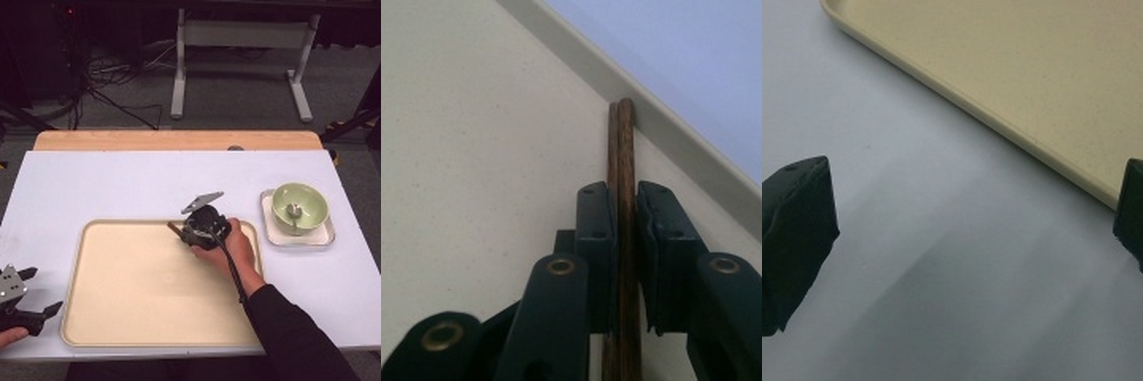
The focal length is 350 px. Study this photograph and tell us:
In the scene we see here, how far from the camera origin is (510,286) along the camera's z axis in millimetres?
109

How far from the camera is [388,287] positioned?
11.2 cm

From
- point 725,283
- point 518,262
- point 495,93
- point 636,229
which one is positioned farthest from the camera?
point 495,93

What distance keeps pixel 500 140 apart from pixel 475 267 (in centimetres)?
4.6

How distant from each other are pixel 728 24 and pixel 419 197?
14.3 centimetres

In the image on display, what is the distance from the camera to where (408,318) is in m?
0.11

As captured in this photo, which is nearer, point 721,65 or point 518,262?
point 518,262

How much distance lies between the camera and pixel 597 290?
75mm

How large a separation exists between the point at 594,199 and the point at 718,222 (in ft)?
0.15

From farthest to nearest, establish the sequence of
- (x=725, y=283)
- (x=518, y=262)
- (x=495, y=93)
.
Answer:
(x=495, y=93) → (x=518, y=262) → (x=725, y=283)

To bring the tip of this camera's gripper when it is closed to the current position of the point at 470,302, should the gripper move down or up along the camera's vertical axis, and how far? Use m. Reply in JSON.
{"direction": "down", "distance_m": 0.028}

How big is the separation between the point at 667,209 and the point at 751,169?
5.7cm

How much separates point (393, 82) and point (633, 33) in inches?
3.98

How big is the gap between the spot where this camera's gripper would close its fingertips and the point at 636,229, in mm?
22

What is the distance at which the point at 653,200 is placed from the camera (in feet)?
0.29

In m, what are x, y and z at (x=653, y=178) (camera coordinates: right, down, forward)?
(0.027, -0.004, 0.114)

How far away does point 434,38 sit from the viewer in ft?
0.49

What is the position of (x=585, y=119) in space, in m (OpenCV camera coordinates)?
(0.005, -0.026, 0.128)

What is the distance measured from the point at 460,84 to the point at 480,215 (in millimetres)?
56

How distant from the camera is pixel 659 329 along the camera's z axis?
0.251 feet

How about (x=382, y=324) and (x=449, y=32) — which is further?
(x=449, y=32)

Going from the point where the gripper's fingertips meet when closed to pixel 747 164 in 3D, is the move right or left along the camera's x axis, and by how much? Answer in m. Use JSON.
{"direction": "right", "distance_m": 0.047}

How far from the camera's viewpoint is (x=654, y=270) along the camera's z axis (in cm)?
7.4

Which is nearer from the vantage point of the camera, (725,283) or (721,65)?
(725,283)

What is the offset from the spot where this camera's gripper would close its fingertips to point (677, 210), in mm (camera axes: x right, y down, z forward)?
(10, -2, -30)

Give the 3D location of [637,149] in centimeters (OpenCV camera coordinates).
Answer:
(2.4, -1.4, 12.2)

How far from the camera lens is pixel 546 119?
130mm
